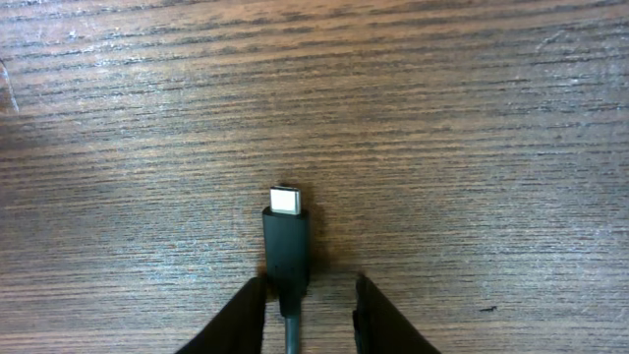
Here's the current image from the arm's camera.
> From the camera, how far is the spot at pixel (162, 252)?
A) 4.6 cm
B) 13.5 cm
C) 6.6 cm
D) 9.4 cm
D
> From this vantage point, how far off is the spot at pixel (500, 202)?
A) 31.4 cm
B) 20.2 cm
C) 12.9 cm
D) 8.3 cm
D
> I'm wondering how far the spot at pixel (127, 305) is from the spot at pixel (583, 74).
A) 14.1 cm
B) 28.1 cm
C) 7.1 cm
A
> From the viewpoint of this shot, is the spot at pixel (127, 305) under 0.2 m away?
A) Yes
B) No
A
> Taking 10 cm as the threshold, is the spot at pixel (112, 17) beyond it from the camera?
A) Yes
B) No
B
